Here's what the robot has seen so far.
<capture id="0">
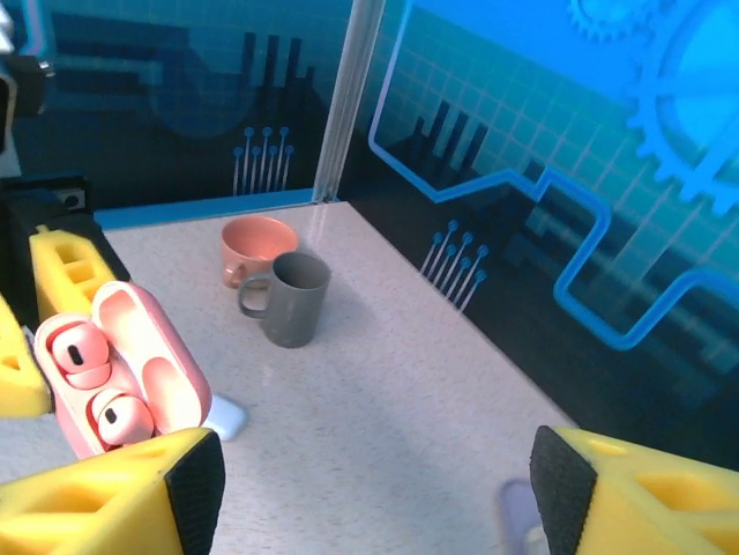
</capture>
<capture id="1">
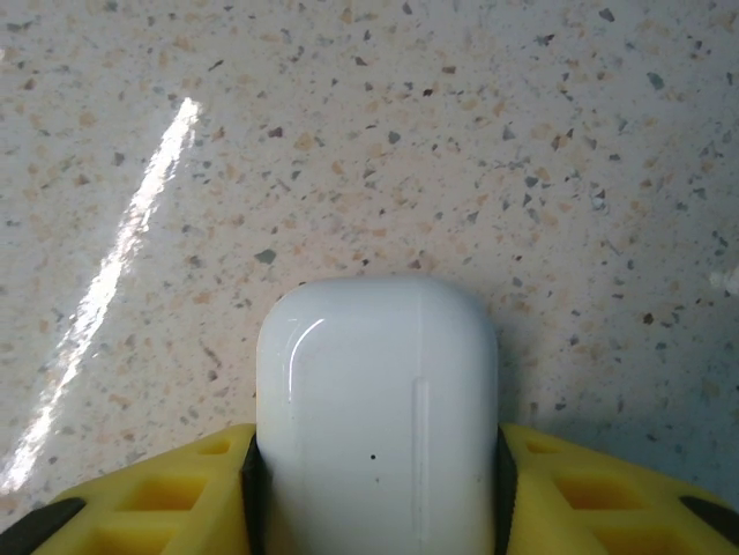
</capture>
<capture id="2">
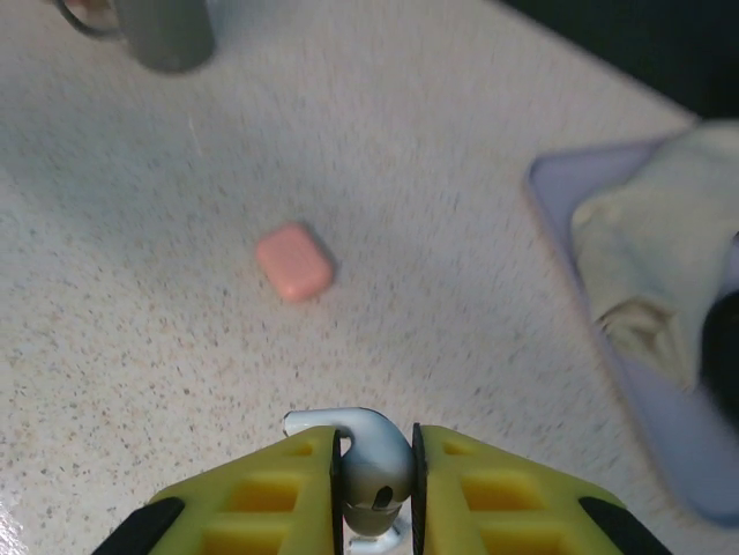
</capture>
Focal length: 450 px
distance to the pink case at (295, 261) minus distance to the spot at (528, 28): -174 millimeters
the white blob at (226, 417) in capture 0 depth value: 511 millimeters
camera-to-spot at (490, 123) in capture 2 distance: 430 millimeters
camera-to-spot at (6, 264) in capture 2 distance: 326 millimeters
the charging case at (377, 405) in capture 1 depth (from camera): 75 millimeters
